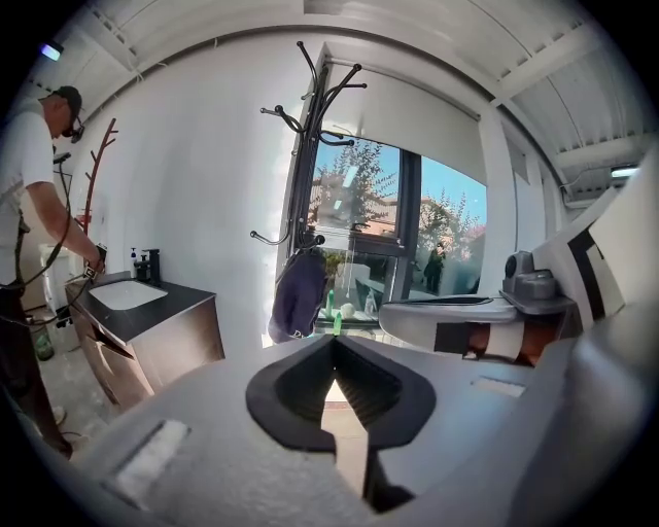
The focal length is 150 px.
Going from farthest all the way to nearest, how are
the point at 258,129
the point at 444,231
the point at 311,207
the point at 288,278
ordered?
the point at 444,231 > the point at 311,207 > the point at 258,129 > the point at 288,278

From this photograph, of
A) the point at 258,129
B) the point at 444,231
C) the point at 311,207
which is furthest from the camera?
the point at 444,231

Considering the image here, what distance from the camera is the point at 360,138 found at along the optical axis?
82.6 centimetres

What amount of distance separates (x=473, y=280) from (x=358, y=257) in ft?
4.135

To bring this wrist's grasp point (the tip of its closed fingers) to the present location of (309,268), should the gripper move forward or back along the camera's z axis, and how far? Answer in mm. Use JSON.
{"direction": "forward", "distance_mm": 199}

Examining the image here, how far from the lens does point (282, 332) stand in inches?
13.41

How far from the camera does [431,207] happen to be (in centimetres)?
104.0

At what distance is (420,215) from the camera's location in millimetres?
923

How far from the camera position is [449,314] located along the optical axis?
74mm

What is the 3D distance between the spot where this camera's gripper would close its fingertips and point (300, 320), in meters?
0.245

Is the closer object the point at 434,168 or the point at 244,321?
the point at 244,321

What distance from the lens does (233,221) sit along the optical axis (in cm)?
61.0

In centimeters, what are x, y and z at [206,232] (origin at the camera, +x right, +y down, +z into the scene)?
(-57.3, -13.4, 59.5)

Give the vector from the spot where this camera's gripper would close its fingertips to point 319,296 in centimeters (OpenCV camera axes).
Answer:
(-3.1, 1.9, 20.0)

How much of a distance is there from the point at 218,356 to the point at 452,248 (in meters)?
1.824

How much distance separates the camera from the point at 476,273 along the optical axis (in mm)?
1237

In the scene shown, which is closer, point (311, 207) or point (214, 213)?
point (214, 213)

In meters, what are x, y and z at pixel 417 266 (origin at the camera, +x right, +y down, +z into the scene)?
(0.679, 0.038, 1.133)

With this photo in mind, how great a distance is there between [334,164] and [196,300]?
105.0cm

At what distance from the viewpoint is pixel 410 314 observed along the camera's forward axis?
0.306 feet

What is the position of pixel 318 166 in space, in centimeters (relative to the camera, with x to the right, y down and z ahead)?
(-7.9, -59.8, 88.5)

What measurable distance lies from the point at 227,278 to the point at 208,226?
0.832 feet

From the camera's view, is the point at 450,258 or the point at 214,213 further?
the point at 450,258

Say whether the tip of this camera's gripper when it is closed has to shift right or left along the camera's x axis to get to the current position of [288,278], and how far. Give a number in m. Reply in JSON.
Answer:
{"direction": "left", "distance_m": 0.093}

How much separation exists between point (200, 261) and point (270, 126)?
2.397 ft

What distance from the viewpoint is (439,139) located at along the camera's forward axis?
0.839m

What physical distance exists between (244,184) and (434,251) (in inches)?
53.43
